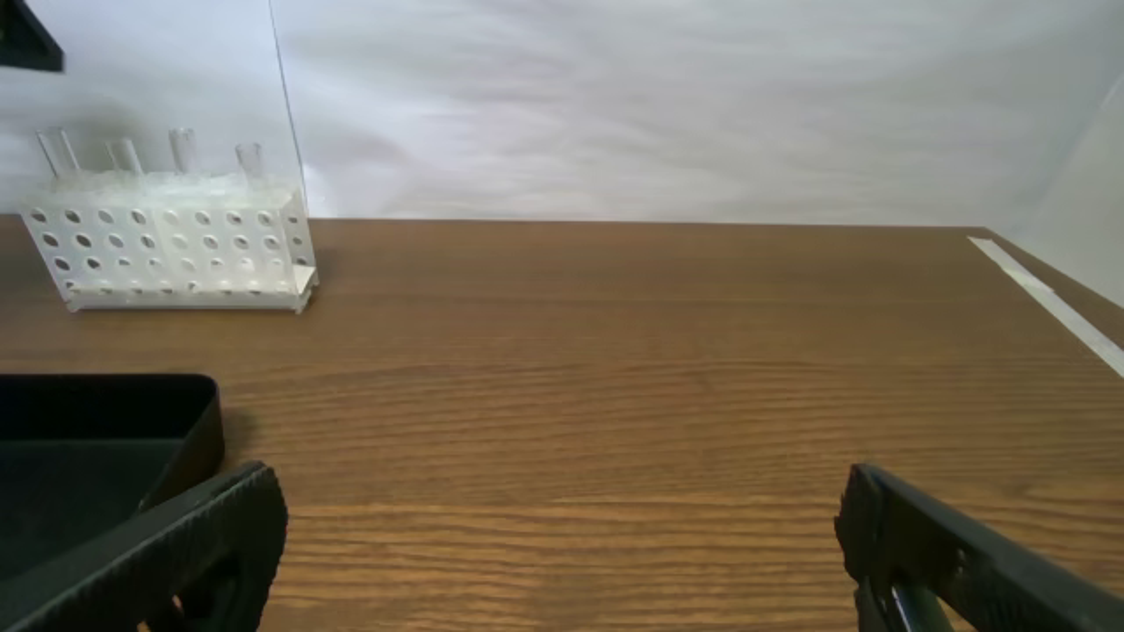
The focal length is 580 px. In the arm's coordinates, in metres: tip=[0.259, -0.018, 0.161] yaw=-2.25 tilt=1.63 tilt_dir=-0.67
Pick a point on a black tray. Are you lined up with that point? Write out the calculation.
Black tray: pixel (111, 438)
Going straight down, the gripper lands: below the picture
Error right in the picture ≈ -0.262 m
Error up in the picture ≈ 0.154 m
Picture right, in the arm's axes = (cos(yaw), sin(yaw)) = (cos(-2.25), sin(-2.25)) = (-0.628, -0.778)
Picture up, in the arm's axes = (-sin(yaw), cos(yaw)) = (0.778, -0.628)
Move = error right * picture right + error up * picture up = -0.262 * (-0.628, -0.778) + 0.154 * (0.778, -0.628) = (0.284, 0.107) m
New position = tip + move = (0.259, -0.018) + (0.284, 0.107) = (0.543, 0.089) m
Distance to move = sqrt(0.284^2 + 0.107^2) = 0.303 m
Lined up (within 0.02 m)? 0.303 >= 0.02, so no
